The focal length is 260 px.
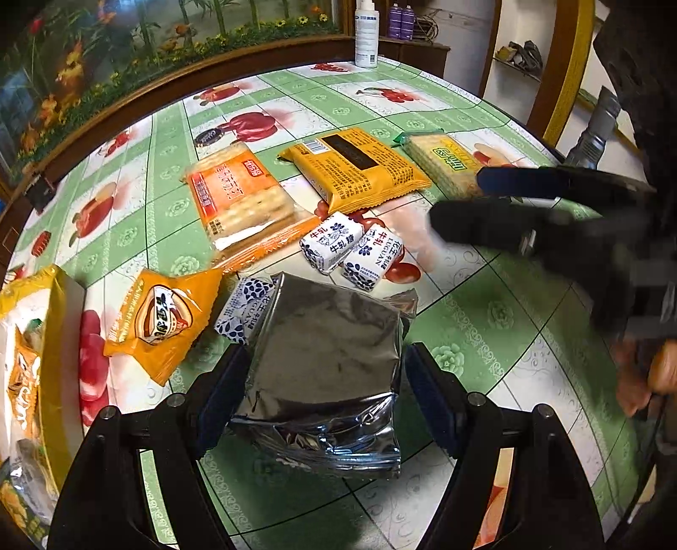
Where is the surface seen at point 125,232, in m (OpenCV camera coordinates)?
(-0.173, -0.039, 0.174)

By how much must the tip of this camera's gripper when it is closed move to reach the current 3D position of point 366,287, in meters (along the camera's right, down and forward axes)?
(0.021, -0.030, 0.003)

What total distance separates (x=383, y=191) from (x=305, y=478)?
0.168 m

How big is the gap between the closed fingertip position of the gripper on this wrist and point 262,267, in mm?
57

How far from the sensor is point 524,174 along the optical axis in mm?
116

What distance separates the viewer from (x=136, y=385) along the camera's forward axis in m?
0.112

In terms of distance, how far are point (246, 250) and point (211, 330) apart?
0.048 m

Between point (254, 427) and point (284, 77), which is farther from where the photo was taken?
point (284, 77)

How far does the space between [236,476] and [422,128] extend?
32.7 centimetres

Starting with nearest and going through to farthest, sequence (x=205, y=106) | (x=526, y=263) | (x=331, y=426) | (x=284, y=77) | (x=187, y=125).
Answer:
(x=331, y=426), (x=526, y=263), (x=187, y=125), (x=205, y=106), (x=284, y=77)

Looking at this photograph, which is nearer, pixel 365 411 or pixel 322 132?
pixel 365 411

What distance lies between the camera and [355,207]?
15.8cm

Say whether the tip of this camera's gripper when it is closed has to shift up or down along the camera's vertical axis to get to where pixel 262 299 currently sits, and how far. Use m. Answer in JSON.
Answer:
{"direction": "up", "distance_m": 0.024}

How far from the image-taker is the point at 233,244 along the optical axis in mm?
139

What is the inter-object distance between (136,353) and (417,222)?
0.593 ft

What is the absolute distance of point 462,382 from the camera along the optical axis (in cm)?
11.0

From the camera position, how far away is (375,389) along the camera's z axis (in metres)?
0.088

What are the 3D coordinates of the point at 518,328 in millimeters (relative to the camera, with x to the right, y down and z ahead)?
(115, 30, 122)

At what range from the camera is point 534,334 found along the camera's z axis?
11.9 centimetres

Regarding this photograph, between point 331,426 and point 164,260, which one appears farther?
point 164,260

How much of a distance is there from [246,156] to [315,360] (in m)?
0.157

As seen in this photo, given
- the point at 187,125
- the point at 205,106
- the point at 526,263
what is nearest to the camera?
the point at 526,263

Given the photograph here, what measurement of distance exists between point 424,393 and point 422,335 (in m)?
0.043

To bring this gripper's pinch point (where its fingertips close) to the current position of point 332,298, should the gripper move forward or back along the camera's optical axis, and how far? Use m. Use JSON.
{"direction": "back", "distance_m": 0.020}

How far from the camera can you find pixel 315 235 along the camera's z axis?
14.0cm

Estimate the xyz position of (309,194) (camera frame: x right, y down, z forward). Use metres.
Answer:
(-0.011, -0.059, 0.179)

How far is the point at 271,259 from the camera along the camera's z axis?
15.0 cm
